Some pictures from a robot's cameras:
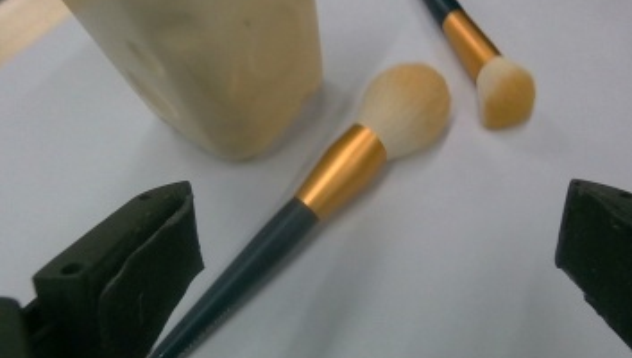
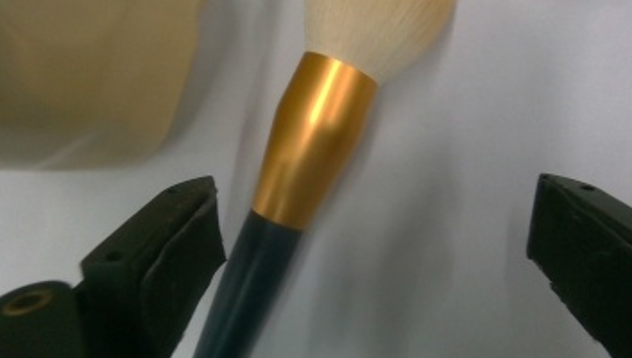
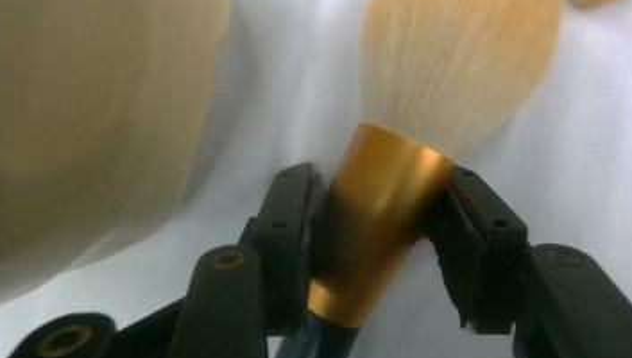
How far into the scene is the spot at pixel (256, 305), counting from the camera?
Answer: Depth: 56mm.
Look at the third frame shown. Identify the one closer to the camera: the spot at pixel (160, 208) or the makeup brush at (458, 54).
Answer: The makeup brush at (458, 54).
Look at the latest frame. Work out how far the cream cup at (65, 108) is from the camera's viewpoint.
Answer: About 52mm.
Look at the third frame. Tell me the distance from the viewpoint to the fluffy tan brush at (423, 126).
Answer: I'd estimate 82mm.
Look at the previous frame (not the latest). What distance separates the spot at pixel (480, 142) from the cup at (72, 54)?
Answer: It comes to 110mm.
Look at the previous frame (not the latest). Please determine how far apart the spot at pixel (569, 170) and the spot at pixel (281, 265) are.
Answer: It comes to 95mm.
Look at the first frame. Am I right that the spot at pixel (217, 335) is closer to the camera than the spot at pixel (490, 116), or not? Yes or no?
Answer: Yes.
